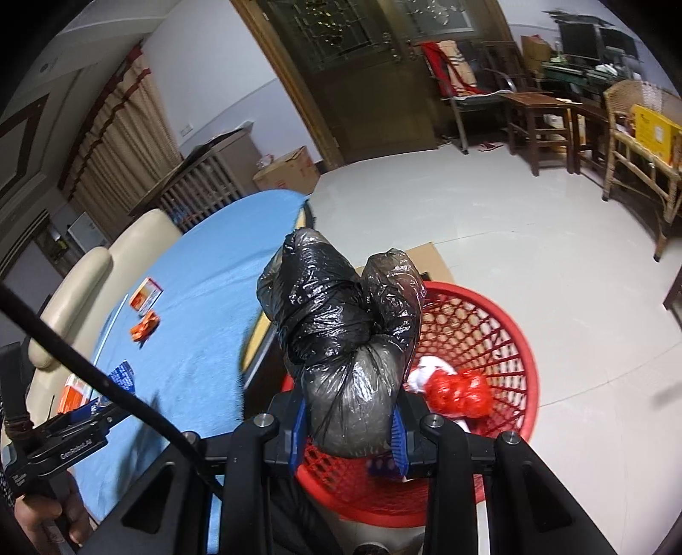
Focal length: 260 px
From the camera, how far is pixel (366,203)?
168.0 cm, roughly.

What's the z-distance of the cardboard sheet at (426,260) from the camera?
47.7 cm, roughly.

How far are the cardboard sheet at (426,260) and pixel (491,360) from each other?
About 27.1 cm apart.

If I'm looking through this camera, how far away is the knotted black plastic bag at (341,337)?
Maybe 11.5 cm.

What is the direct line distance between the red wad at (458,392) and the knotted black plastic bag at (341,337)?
Best guess: 19.5 cm.

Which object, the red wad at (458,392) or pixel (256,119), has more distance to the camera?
Pixel (256,119) is the more distant one.

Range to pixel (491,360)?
Pixel (491,360) sits about 24.6 cm away.

